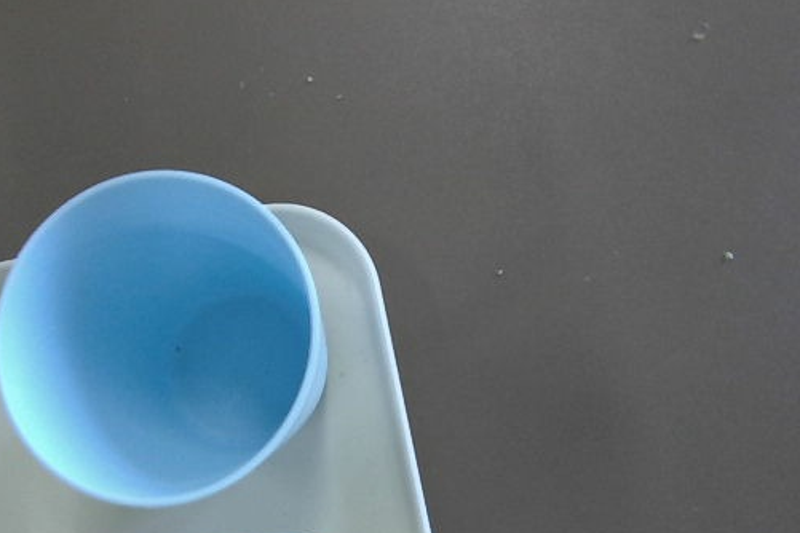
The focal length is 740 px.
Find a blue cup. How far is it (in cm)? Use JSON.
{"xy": [160, 342], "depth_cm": 24.4}
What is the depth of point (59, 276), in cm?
18.7
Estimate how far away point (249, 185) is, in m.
0.264
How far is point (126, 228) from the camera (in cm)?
19.1
